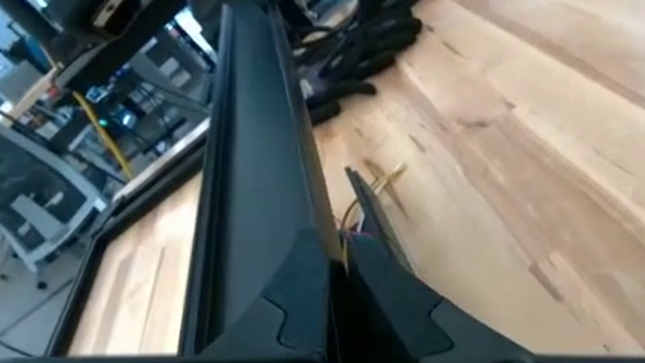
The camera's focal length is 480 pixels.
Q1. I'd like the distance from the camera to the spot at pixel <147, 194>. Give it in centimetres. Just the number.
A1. 69.4

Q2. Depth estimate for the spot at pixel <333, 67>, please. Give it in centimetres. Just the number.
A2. 54.6

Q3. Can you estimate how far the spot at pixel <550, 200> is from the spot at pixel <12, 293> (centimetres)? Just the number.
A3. 403.9

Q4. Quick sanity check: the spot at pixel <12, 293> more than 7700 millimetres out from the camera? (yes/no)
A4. No.

